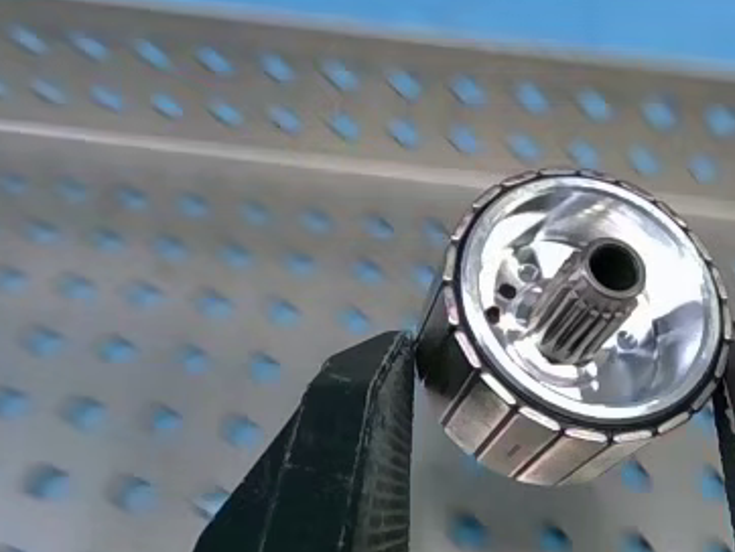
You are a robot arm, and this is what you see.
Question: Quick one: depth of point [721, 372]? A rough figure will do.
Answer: Close to 9cm.

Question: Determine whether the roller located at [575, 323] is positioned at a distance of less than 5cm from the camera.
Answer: No

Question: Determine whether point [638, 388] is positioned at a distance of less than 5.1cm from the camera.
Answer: No

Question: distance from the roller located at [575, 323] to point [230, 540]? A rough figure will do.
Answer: It comes to 4cm.

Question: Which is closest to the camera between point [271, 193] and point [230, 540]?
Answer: point [230, 540]

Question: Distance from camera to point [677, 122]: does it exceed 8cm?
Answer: Yes

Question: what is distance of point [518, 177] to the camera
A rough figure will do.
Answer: It's 10cm away.

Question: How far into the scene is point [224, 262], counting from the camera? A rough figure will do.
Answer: About 18cm.

